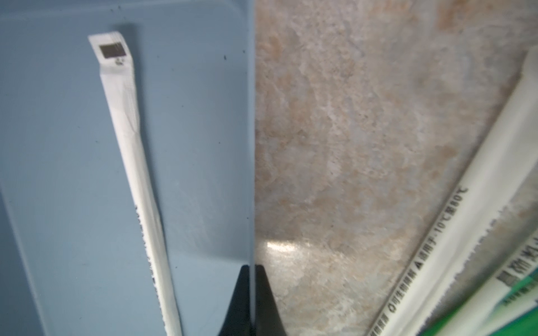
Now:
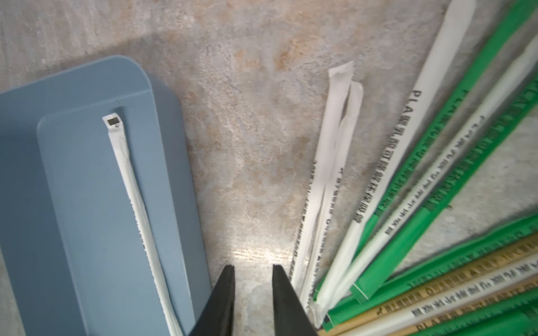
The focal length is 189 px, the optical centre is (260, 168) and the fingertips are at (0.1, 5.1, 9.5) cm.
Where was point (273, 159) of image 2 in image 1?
[388, 172]
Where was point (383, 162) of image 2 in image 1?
out of view
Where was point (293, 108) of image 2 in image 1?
[446, 99]
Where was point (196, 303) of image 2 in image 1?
out of view
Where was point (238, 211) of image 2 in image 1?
[313, 239]
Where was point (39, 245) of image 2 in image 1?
out of view
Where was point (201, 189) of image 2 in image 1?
[260, 200]
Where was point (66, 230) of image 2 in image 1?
[20, 225]
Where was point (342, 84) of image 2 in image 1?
out of view
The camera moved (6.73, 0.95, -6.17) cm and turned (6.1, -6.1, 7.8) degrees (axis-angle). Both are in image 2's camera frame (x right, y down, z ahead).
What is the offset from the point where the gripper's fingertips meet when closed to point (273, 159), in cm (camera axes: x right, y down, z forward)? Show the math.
Same point in image 1: (388, 172)
Lens distortion: small
Corrected for the turn = (388, 172) rotated by (-6.1, 6.1, -7.8) degrees = (421, 173)
Parallax in x = 421 - 273 = 148 px
Pixels from centre = 421 - 260 = 161 px
Depth = (focal length × move right - pixels from centre × move ahead) / parallax = (189 × 6.73 - 161 × (-6.17)) / 148 = (1271.97 - (-993.37)) / 148 = 2265.34 / 148 = 15.3 cm
Right of the camera = (x - centre x) × depth / focal length = (273 - 260) × 15.3 / 189 = 1.1 cm
Down from the camera = (y - centre y) × depth / focal length = (159 - 168) × 15.3 / 189 = -0.7 cm
Offset = (right, down, depth) - fingertips = (1.1, -0.7, 15.3) - (0.1, 5.1, 9.5) = (1.0, -5.8, 5.8) cm
Between the fingers? no
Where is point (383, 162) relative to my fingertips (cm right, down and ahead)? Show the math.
Same point in image 1: out of view, so can't triangulate
Depth by eye ≈ 13.4 cm
Right of the camera = (x - centre x) × depth / focal length = (383 - 260) × 13.4 / 189 = 8.7 cm
Down from the camera = (y - centre y) × depth / focal length = (162 - 168) × 13.4 / 189 = -0.4 cm
Offset = (right, down, depth) - fingertips = (8.7, -0.4, 13.4) - (0.1, 5.1, 9.5) = (8.6, -5.5, 3.9) cm
Between the fingers? no
